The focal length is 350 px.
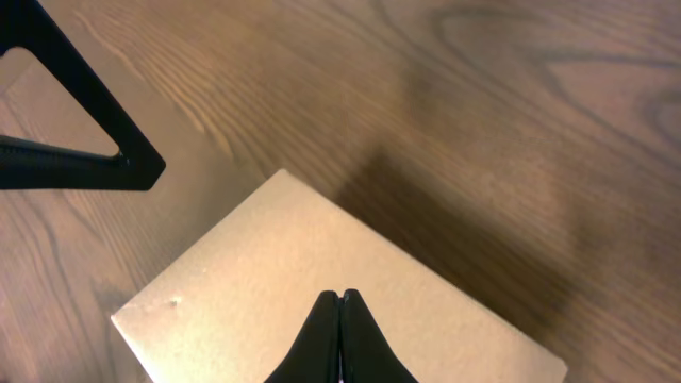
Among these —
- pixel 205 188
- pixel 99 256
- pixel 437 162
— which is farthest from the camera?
pixel 99 256

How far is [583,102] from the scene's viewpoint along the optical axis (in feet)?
0.927

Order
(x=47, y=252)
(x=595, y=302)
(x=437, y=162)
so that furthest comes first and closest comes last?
(x=47, y=252) → (x=437, y=162) → (x=595, y=302)

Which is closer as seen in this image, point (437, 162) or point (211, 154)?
point (437, 162)

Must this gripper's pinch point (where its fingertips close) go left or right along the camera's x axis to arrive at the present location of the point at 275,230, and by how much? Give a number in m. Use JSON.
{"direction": "left", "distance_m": 0.038}

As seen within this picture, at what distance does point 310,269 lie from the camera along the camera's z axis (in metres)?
0.196

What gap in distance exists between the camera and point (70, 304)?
405 mm

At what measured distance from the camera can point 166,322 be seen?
186mm

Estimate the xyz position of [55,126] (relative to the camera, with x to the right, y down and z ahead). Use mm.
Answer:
(-432, -98, 524)

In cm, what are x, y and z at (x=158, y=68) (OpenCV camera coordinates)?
(-25.2, -17.1, 48.2)

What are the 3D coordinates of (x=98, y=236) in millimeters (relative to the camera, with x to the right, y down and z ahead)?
(-295, 58, 423)

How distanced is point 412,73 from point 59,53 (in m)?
0.301

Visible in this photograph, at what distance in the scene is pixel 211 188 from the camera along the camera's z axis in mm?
385

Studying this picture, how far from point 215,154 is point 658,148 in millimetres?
406

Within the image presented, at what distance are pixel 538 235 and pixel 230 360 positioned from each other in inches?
9.20

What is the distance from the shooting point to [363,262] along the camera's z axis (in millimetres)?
195

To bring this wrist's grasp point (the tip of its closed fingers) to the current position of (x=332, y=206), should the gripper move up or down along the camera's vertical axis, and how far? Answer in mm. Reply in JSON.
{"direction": "up", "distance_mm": 24}

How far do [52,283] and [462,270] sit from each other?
481mm

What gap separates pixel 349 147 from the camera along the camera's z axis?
1.124 ft

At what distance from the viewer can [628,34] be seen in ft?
0.943

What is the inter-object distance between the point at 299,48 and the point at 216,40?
132 millimetres

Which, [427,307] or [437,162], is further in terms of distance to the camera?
[437,162]

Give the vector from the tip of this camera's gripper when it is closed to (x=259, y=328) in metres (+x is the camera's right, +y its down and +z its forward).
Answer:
(-0.041, 0.038, 0.085)

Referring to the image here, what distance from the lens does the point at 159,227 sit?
395 millimetres

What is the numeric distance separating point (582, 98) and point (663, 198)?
0.313ft

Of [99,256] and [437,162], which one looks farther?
[99,256]

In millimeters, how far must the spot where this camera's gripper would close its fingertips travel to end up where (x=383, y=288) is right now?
96
